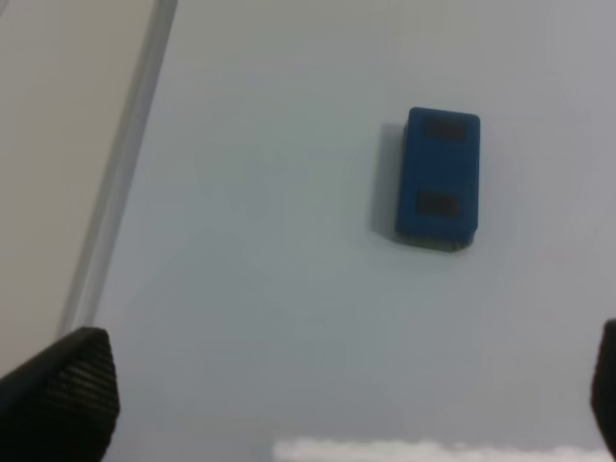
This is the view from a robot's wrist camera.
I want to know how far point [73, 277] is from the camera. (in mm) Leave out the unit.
421
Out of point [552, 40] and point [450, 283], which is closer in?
point [450, 283]
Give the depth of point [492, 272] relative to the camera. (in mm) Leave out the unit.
422
